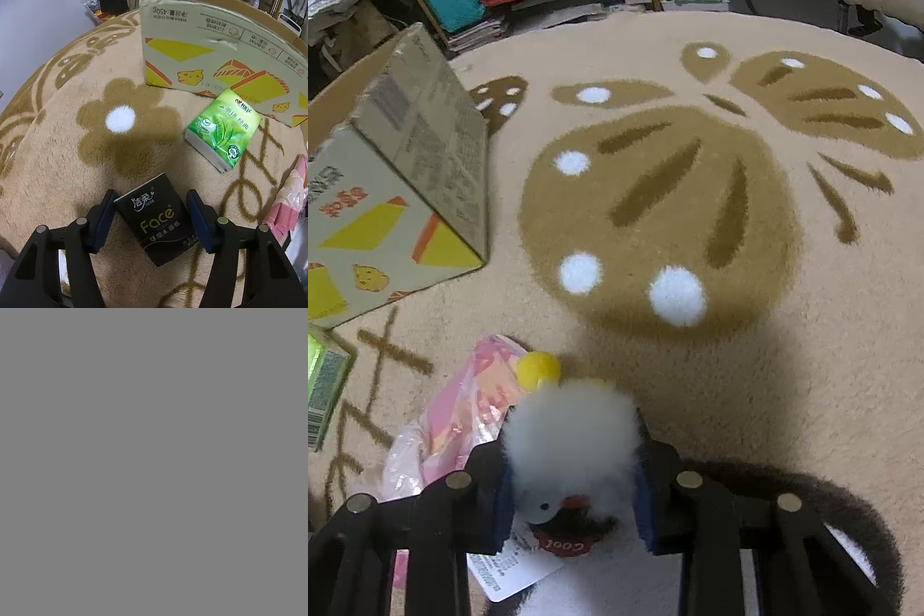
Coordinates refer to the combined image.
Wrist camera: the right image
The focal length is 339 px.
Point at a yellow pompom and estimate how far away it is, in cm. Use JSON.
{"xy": [538, 368], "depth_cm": 11.6}
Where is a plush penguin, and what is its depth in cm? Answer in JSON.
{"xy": [568, 443], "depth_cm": 8.6}
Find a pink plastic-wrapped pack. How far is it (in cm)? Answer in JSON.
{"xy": [460, 421], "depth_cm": 12.3}
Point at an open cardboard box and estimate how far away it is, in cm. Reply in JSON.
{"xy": [354, 229], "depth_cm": 12.9}
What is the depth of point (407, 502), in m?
0.069
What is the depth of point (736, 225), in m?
0.142
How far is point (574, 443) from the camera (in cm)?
8.6
